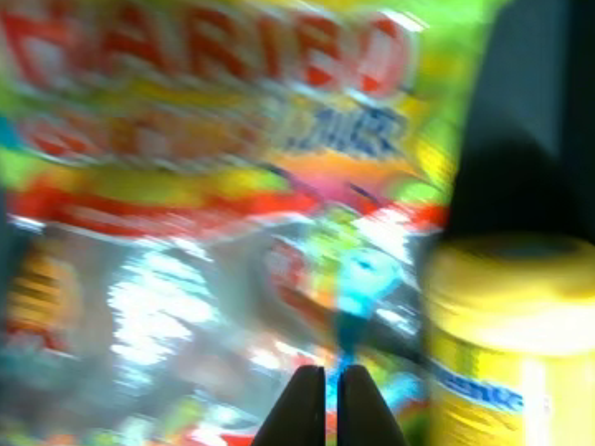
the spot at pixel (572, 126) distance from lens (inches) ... 7
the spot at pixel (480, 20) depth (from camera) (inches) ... 6
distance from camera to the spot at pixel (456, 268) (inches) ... 6
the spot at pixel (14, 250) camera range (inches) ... 6
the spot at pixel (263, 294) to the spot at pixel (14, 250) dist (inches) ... 3
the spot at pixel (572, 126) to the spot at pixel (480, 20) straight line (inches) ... 2
